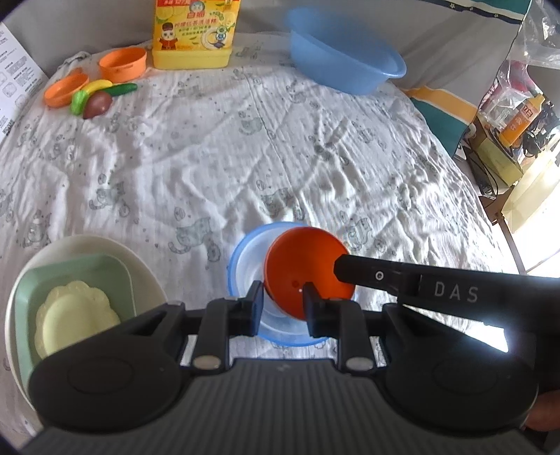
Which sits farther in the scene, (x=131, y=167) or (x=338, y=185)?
(x=338, y=185)

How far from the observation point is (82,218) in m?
0.215

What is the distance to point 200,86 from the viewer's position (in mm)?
369

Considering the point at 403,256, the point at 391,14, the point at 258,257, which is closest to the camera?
the point at 258,257

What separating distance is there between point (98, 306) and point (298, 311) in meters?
0.169

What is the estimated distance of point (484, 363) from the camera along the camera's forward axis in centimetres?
4.8

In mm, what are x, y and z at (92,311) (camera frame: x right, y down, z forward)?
(-163, 74, 171)

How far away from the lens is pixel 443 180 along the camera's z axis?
1.333 ft

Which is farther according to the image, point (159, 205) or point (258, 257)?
point (159, 205)

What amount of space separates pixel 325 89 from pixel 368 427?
0.510 meters

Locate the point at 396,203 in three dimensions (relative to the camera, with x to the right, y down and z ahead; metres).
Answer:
(0.158, -0.030, 0.336)

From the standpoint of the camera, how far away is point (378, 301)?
0.835 feet

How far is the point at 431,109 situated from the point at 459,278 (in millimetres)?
676

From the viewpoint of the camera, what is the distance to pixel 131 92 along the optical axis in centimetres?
33.1

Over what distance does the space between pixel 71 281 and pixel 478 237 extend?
57.0cm

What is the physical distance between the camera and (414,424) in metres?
0.037

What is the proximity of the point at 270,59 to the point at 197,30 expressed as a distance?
0.595ft

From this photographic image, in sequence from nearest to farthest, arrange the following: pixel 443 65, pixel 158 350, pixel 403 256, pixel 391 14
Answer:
1. pixel 158 350
2. pixel 403 256
3. pixel 391 14
4. pixel 443 65

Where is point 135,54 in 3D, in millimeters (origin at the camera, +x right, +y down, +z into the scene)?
(-275, -321, 353)

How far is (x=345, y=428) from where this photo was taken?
0.129 ft

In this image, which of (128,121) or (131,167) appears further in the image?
(128,121)

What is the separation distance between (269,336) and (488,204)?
29.45 inches

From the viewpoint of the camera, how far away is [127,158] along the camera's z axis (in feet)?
0.872
